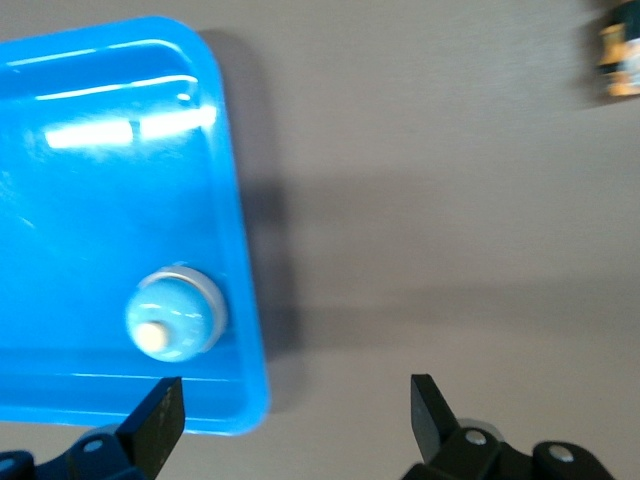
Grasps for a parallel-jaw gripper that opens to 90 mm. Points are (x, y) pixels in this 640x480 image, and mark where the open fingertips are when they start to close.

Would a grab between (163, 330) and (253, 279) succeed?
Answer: No

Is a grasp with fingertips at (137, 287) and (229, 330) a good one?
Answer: Yes

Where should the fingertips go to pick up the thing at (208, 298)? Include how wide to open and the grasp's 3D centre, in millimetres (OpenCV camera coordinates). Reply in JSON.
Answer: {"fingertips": [[136, 263], [227, 354]], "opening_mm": 88, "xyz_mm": [-97, 47, 267]}

